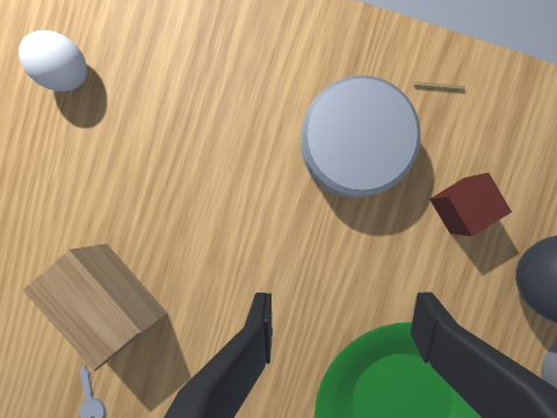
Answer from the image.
Operator: If you measured straight from the block located at (470, 204) to the plate located at (397, 417) with a ruler, what would you get?
a) 0.087 meters
b) 0.181 meters
Robot: b
Operator: From the camera's point of view, is the block located at (470, 204) or the key located at (91, 402) farther away?
a) the key
b) the block
Robot: a
Operator: From where the camera stands, is the can located at (360, 136) or the surface at (286, 377) closer?
a) the can located at (360, 136)
b) the surface at (286, 377)
Robot: a
Operator: What depth would a depth sensor at the camera report for the plate located at (397, 417)?
a) 0.798 meters
b) 0.250 meters
c) 0.369 meters
d) 0.542 meters
Robot: b
Operator: I'd like the distance from the camera to the surface at (382, 231).
a) 0.148 meters
b) 0.258 meters
Robot: b
Operator: i need the depth for the surface at (187, 272)
a) 2.673 meters
b) 0.266 meters
c) 1.238 meters
d) 0.573 meters
Robot: b
Operator: I'm checking: the surface at (552, 128) further than 0.5 meters from the camera?
a) No
b) Yes
Robot: a
Operator: how about the surface at (390, 117), is it farther than 0.1 meters from the camera
a) Yes
b) No
Robot: a
